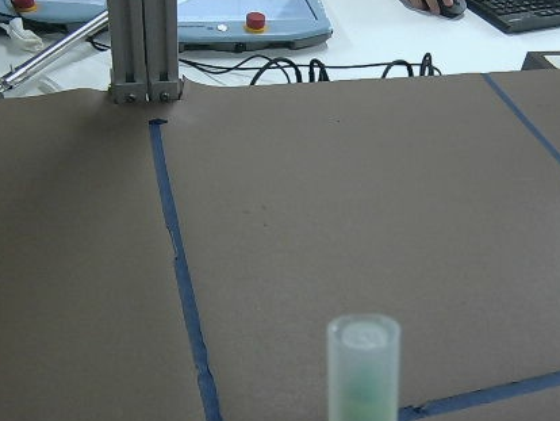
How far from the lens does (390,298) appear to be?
476mm

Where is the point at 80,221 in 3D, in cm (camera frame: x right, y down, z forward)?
(-15.7, 0.8, 50.9)

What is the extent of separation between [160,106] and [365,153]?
0.21 meters

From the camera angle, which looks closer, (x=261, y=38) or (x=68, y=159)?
(x=68, y=159)

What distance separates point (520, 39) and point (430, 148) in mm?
555

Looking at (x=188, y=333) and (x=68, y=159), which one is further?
(x=68, y=159)

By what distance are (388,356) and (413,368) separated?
0.31 metres

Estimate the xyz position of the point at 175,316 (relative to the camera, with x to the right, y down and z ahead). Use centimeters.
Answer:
(-7.3, 7.3, 44.8)

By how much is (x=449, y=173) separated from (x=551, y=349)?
0.20 meters

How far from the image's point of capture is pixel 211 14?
964 mm

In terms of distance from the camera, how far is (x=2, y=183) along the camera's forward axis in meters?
0.53

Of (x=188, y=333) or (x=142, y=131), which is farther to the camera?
(x=142, y=131)

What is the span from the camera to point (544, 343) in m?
0.46

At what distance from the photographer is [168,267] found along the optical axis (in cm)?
48.2

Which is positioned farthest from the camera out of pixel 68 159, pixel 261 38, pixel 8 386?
pixel 261 38

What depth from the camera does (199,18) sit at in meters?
0.95

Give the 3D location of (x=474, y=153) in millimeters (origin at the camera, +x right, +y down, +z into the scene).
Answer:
(197, -58, 626)

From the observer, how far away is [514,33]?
1071 millimetres

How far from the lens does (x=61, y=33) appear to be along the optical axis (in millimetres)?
920

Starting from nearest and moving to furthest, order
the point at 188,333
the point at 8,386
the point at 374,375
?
the point at 374,375, the point at 8,386, the point at 188,333

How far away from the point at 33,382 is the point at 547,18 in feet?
3.40

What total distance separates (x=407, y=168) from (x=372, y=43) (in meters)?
0.46

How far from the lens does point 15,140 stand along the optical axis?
1.895 feet
